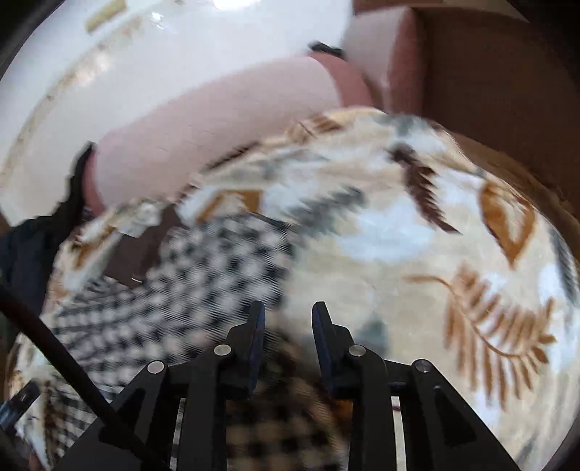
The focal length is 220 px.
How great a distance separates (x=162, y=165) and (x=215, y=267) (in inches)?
14.03

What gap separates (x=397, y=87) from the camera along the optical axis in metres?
0.38

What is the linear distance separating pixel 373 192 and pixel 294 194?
0.11 m

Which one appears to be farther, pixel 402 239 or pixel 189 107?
pixel 189 107

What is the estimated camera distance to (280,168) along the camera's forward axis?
33.5cm

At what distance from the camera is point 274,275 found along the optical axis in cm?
19.2

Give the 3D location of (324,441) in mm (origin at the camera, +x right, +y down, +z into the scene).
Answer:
(26, 128, 108)

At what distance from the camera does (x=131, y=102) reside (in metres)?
0.42

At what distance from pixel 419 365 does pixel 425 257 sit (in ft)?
0.44

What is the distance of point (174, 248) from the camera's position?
0.853 ft

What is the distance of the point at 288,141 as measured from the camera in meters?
0.40

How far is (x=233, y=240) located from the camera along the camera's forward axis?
233 mm

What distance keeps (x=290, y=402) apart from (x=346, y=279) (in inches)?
4.53

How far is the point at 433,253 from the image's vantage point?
177 millimetres

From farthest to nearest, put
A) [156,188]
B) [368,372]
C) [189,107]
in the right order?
[156,188]
[189,107]
[368,372]

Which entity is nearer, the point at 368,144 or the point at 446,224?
the point at 446,224

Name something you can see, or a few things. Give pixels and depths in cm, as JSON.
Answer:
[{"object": "shirt", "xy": [189, 290], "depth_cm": 20.2}]

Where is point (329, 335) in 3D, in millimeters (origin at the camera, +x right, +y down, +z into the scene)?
(18, 36, 89)
